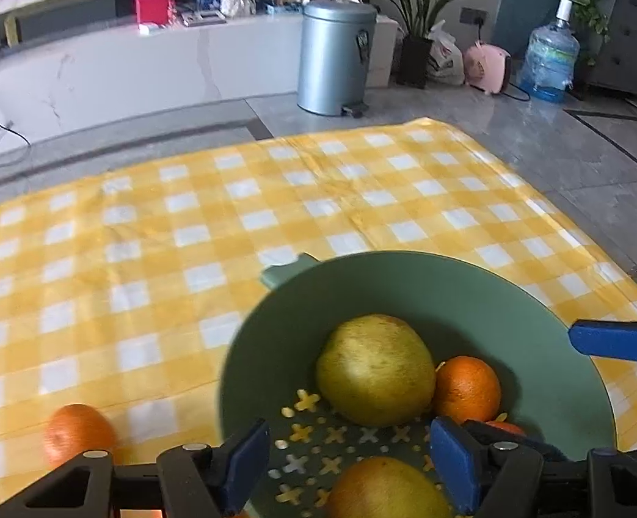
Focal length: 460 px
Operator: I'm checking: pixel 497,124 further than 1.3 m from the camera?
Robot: Yes
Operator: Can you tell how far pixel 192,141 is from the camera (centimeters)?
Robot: Close to 139 cm.
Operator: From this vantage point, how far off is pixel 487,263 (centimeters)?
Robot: Looks like 39 cm.
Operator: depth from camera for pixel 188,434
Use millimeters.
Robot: The camera is 256 mm from pixel 188,434.
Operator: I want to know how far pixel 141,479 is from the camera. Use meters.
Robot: 0.09 m from the camera.
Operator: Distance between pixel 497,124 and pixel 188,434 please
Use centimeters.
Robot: Roughly 184 cm.
